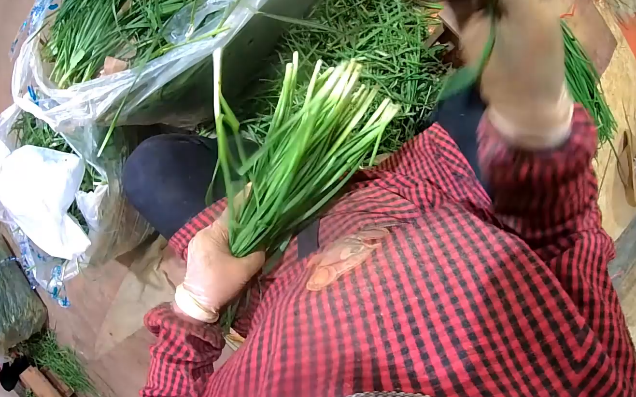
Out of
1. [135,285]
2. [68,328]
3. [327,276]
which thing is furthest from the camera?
[68,328]

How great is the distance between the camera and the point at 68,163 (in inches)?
16.07

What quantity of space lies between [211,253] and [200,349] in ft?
0.39

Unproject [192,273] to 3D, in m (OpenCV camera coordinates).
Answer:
(-0.142, 0.087, 0.309)

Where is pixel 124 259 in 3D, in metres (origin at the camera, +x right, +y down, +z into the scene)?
(-0.668, 0.214, 0.856)

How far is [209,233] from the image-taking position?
308 millimetres

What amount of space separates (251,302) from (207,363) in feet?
0.36

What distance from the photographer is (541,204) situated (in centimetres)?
18.7

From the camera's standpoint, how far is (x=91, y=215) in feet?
1.36

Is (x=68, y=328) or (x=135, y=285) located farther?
(x=68, y=328)

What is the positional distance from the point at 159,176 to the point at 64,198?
27.6 centimetres

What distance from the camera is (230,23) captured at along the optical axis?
352mm

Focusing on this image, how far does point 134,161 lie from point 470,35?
408mm

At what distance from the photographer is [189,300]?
0.29 m

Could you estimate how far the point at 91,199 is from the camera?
0.40 m

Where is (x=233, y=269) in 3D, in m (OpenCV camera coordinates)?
(-0.091, 0.077, 0.307)

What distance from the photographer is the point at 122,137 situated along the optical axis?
1.669ft

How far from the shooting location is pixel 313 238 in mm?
368

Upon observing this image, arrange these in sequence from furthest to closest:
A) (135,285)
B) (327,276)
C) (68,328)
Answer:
(68,328) > (135,285) > (327,276)

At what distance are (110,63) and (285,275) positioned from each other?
408mm

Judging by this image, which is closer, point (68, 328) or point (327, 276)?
point (327, 276)

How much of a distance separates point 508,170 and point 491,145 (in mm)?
27
